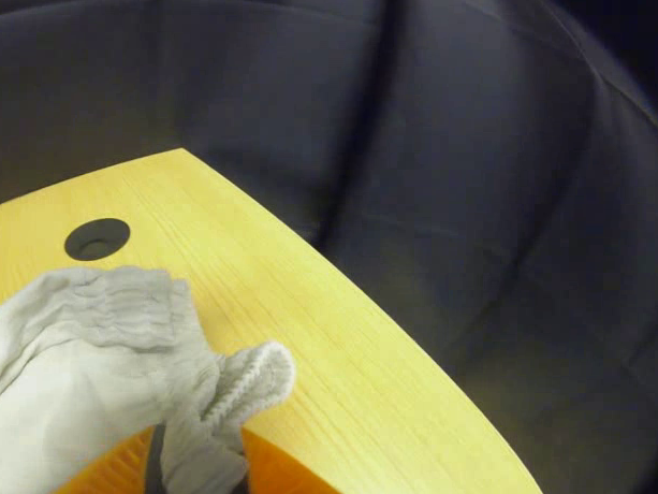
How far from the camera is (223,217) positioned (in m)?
0.272

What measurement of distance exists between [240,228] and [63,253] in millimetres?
144

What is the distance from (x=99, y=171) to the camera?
0.306 meters

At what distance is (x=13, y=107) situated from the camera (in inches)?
7.88

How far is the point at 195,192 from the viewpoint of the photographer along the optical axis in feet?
0.970

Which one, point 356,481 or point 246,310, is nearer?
point 356,481

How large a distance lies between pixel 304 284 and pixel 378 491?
15.3 centimetres

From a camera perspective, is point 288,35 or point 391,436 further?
point 288,35

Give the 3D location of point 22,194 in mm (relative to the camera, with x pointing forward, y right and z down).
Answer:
(253, -312, -79)

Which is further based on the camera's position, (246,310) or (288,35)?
(288,35)

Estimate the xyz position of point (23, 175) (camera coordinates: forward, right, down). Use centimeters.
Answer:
(24.4, -30.0, -10.1)

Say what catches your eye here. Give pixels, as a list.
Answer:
- gathered waistband (116, 308)

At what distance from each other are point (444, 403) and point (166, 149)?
0.384m

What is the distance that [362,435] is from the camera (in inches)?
6.10

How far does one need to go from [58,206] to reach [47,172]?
0.062m

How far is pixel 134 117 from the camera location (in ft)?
0.997

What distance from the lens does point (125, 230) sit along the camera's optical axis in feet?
0.778

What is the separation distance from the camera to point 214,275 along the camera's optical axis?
219 millimetres
